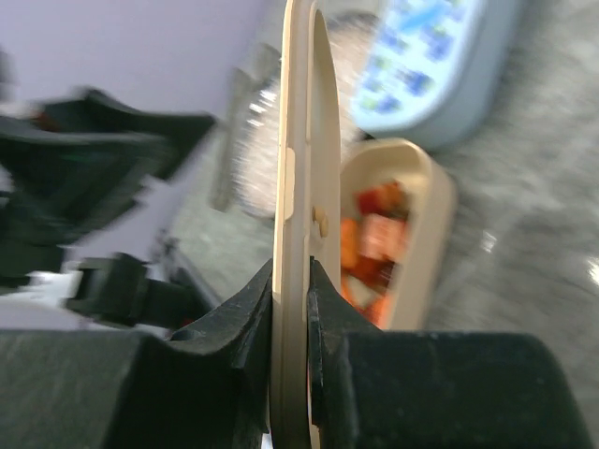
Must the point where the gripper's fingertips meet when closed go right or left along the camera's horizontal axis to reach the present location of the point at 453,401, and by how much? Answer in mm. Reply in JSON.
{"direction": "right", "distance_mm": 17}

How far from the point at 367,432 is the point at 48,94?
0.78 m

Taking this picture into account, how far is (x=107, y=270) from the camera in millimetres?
444

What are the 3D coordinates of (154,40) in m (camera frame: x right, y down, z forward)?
(-0.286, -0.343, 0.687)

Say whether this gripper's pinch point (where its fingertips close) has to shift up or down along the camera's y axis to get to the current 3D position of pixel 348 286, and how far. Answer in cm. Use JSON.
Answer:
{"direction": "down", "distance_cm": 3.1}

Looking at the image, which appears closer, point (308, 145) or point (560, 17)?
point (308, 145)

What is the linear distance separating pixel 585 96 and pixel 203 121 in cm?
25.5

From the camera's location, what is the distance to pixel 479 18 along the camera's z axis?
0.787ft

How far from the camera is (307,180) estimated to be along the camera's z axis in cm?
11.5

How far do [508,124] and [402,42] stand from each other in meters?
0.10

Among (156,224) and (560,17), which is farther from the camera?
(156,224)

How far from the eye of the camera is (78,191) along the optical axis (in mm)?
221

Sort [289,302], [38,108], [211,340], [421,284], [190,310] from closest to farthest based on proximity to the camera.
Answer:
[211,340] → [289,302] → [421,284] → [38,108] → [190,310]

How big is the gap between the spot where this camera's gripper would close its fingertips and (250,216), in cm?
35.2

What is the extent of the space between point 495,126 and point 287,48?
19.3 centimetres

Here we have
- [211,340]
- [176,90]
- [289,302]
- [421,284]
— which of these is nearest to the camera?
[211,340]

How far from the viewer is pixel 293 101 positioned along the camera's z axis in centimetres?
12.1

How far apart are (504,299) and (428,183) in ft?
0.28

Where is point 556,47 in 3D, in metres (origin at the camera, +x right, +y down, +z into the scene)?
(0.167, -0.118, 0.244)

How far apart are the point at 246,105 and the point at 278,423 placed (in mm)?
613

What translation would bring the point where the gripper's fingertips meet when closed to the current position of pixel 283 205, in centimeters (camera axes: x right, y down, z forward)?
(-0.2, -2.4, -3.7)

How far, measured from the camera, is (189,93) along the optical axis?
2.421ft

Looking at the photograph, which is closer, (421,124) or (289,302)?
(289,302)

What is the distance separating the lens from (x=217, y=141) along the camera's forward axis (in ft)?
2.28

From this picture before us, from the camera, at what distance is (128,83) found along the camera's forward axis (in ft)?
2.23

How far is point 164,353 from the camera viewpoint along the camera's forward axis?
0.04 m

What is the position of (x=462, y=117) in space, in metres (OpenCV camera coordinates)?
(0.110, -0.074, 0.258)
